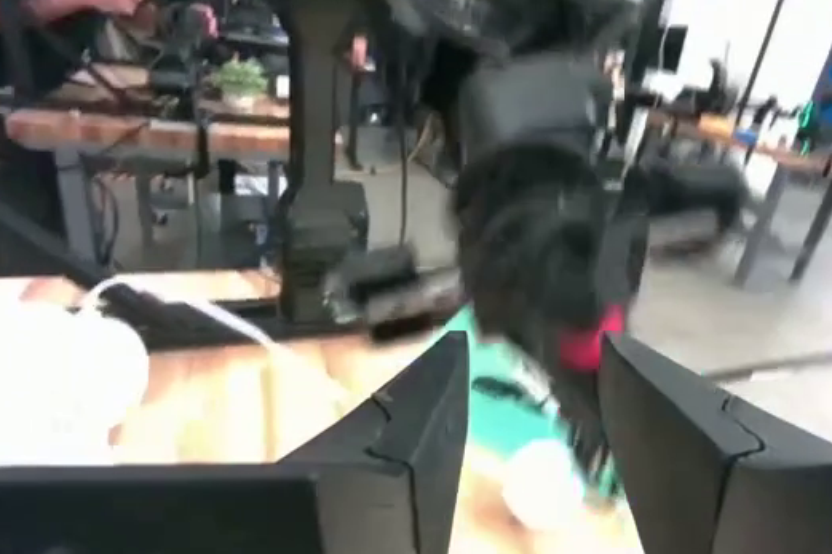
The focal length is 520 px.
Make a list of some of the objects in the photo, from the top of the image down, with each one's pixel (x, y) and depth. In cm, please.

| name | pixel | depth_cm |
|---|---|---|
| green potted plant | [238, 82] | 170.1 |
| wooden workbench | [34, 128] | 122.3 |
| white round object | [543, 490] | 44.1 |

